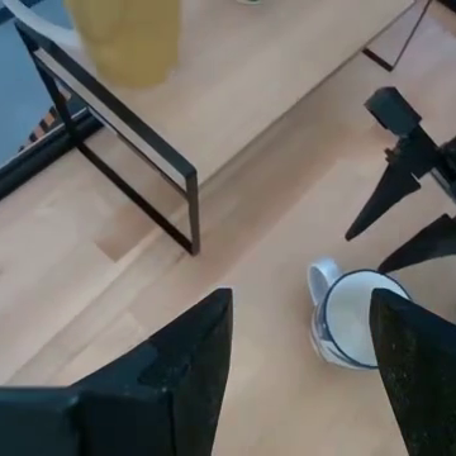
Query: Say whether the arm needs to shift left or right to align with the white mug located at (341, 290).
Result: right
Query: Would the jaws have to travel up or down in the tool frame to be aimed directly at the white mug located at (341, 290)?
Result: down
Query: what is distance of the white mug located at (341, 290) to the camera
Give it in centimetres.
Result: 35.5
